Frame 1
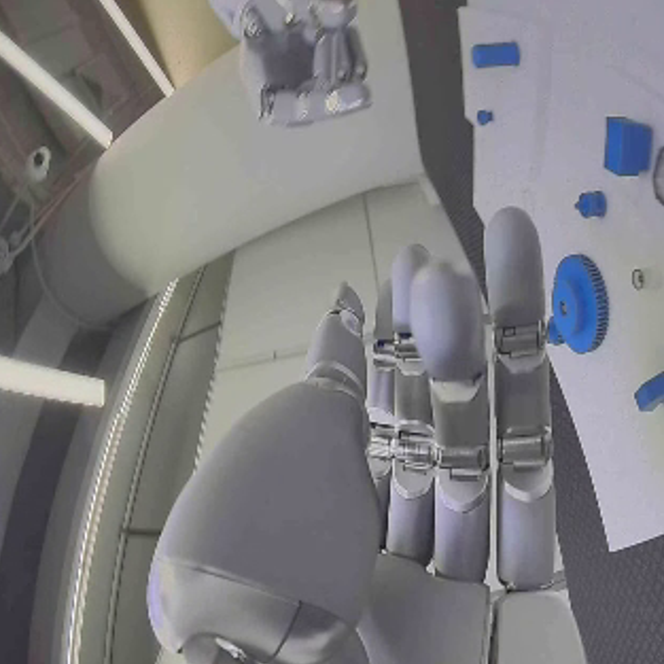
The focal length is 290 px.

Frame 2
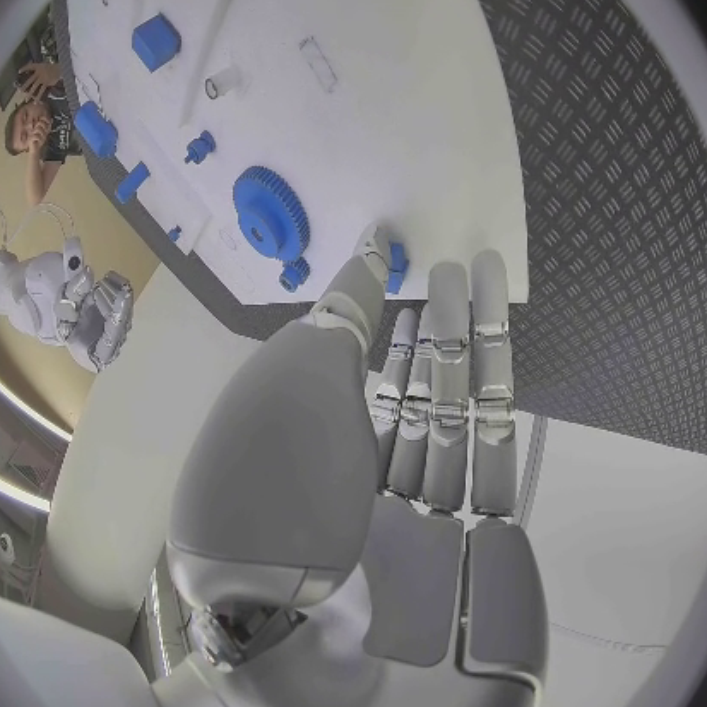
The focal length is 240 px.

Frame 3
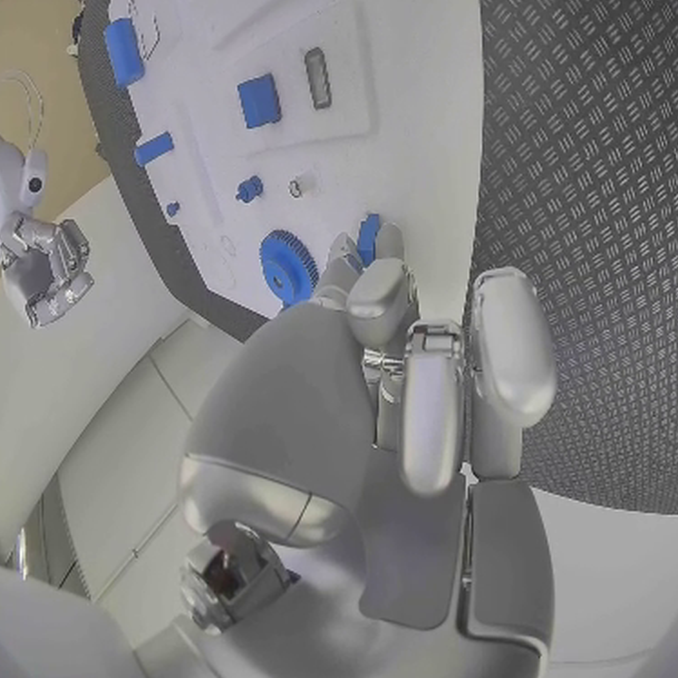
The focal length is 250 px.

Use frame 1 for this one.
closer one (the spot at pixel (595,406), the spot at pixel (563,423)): spot at pixel (595,406)
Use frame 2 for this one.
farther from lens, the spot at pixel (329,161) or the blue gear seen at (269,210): blue gear seen at (269,210)
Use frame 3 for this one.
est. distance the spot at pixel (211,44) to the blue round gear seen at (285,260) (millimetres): 141
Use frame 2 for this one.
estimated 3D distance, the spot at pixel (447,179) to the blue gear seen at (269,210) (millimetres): 100
